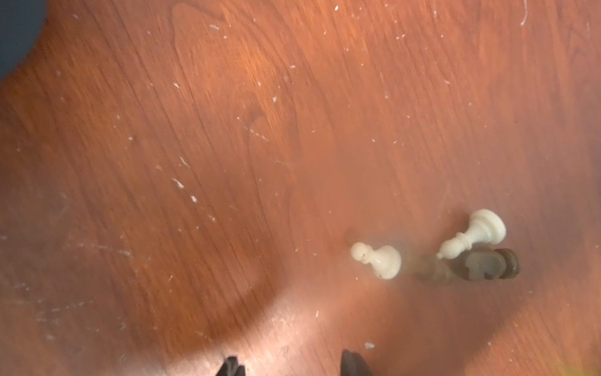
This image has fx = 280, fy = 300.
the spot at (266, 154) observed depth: 132 mm
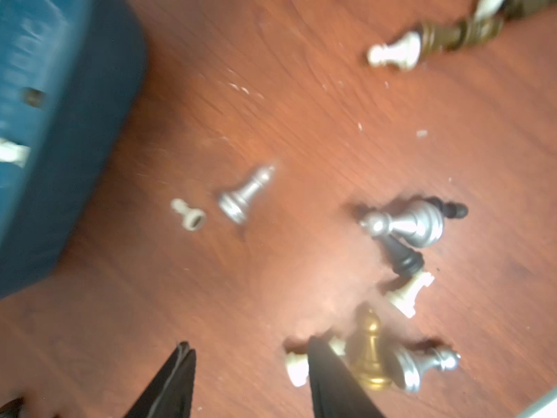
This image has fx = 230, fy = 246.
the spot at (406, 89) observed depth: 152 mm
